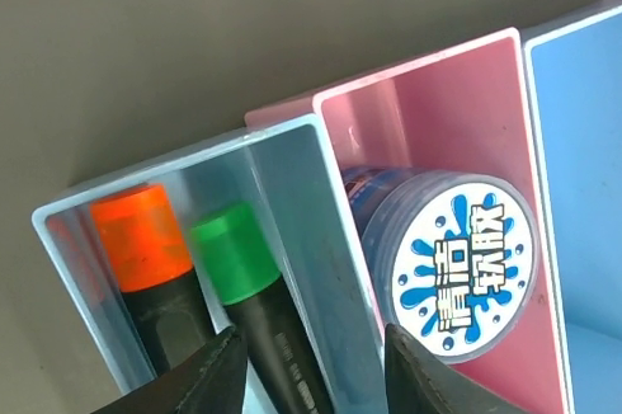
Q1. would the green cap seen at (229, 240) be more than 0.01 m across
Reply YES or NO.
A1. YES

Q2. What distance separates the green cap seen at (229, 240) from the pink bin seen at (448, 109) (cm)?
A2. The distance is about 9.7 cm.

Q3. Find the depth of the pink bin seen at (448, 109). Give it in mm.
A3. Maybe 188 mm.

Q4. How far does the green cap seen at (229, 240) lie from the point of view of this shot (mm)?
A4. 183 mm from the camera.

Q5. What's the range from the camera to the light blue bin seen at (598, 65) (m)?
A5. I'd say 0.205 m.

